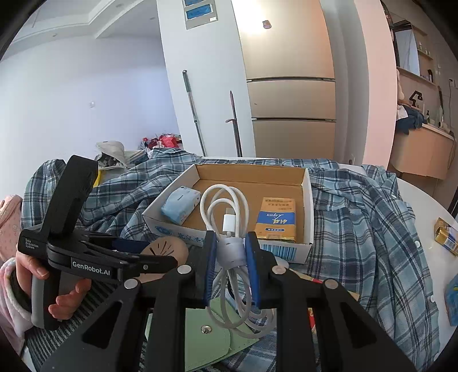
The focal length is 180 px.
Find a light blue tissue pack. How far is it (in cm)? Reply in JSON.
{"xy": [182, 202], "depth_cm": 28.1}
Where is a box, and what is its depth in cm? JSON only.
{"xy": [258, 181], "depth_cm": 35.2}
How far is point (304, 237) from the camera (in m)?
0.21
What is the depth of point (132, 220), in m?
0.28
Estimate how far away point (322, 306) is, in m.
0.06
